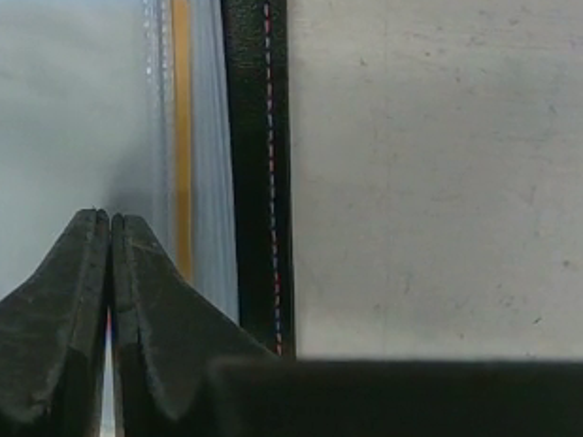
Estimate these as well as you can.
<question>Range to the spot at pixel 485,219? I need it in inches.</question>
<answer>6.6 in</answer>
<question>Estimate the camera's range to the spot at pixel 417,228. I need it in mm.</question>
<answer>168 mm</answer>
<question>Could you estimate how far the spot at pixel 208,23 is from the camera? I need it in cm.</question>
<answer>14.7 cm</answer>
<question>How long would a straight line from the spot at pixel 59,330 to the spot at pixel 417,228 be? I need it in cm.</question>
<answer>9.5 cm</answer>
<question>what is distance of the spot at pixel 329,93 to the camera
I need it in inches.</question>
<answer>6.2 in</answer>
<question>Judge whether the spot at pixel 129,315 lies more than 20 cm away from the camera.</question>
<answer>No</answer>
